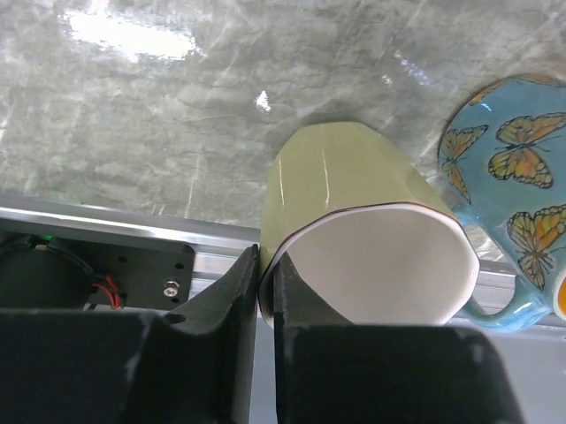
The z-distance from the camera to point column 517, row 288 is 18 centimeters.
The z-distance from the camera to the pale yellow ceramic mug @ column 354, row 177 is 14 centimeters.
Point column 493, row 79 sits 20 centimeters from the camera.
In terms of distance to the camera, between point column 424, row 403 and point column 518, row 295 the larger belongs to point column 518, row 295.
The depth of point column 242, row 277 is 11 centimeters.
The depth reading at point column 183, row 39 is 18 centimeters.
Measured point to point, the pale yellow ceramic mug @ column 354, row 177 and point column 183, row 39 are 12 centimeters apart.
